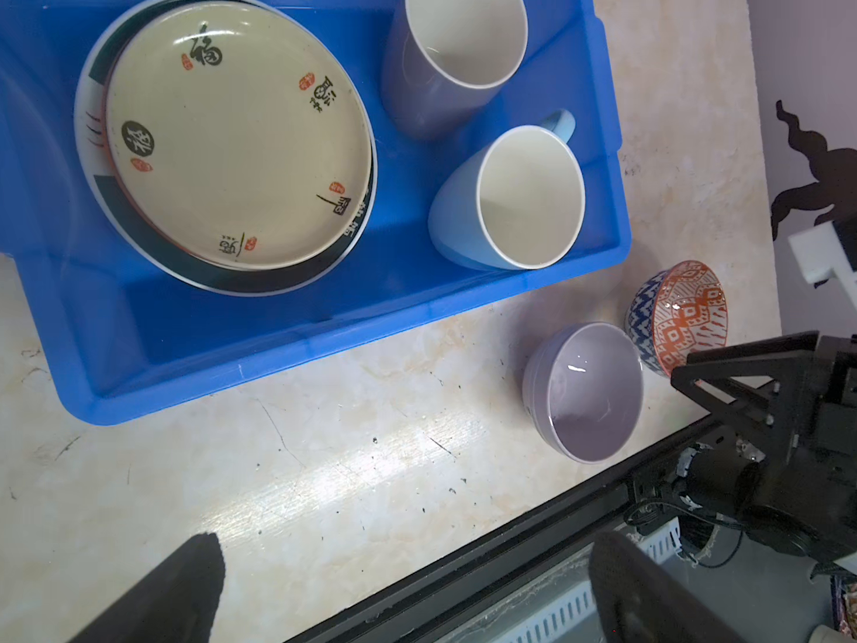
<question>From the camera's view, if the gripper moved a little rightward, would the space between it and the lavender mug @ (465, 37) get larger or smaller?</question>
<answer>Smaller.</answer>
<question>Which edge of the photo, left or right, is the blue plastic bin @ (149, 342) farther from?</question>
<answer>Right.</answer>
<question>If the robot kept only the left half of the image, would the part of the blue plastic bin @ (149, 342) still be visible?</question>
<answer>Yes.</answer>
